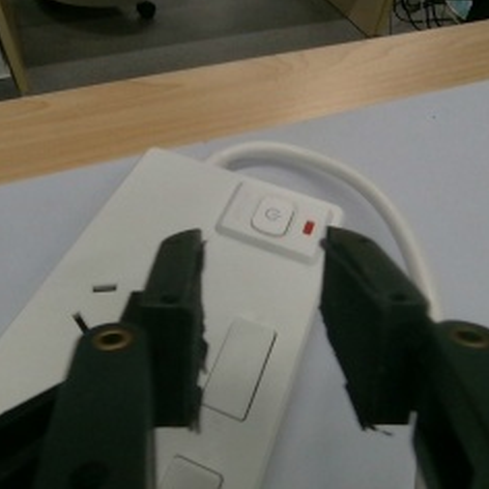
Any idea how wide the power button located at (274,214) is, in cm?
1.3 cm.
